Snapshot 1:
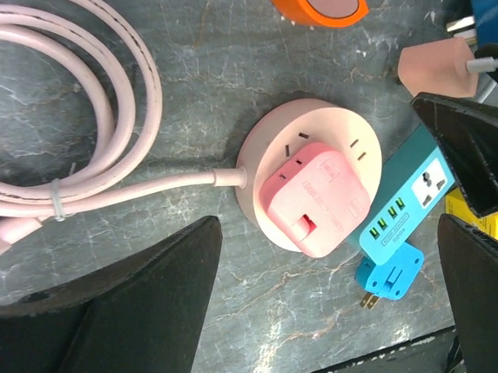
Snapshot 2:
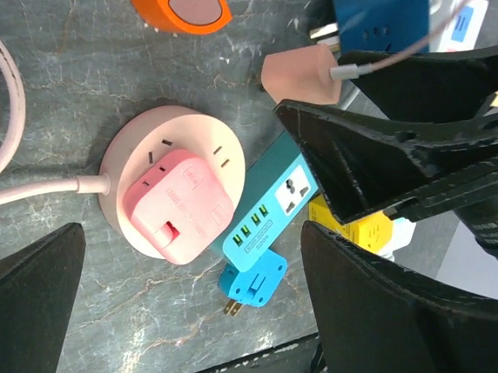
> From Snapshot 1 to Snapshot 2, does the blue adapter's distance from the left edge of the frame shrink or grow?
Shrink.
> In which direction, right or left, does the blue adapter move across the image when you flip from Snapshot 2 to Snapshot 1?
Right.
